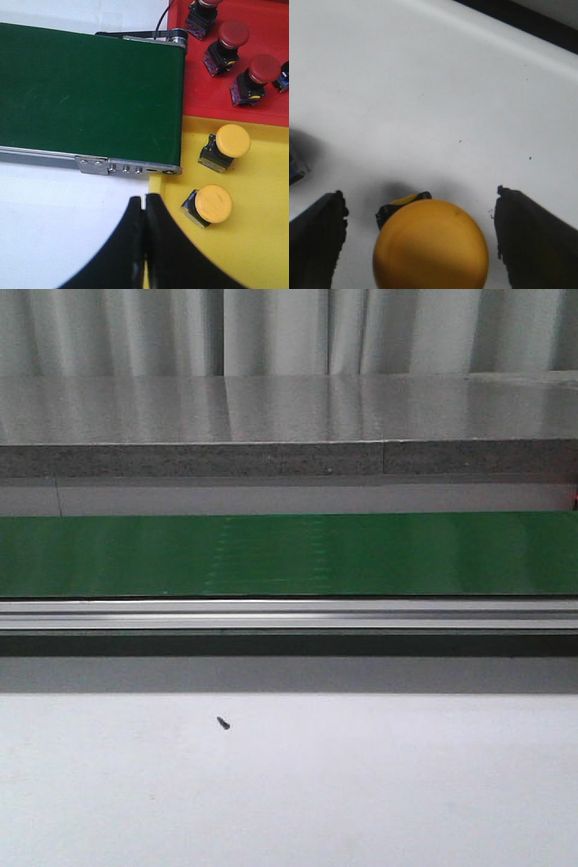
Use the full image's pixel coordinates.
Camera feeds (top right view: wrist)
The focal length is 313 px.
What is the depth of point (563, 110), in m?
0.202
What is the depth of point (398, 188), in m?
0.179
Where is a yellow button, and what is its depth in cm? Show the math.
Location: (430, 254)
Edge pixels: (374, 249), (488, 249)
Span in the image = 488 - 374 = 114 px
Physical span ≈ 3.8 cm
Distance = focal length × physical span / span in the image = 313 × 3.8 / 114 = 10.4 cm
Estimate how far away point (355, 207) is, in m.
0.174
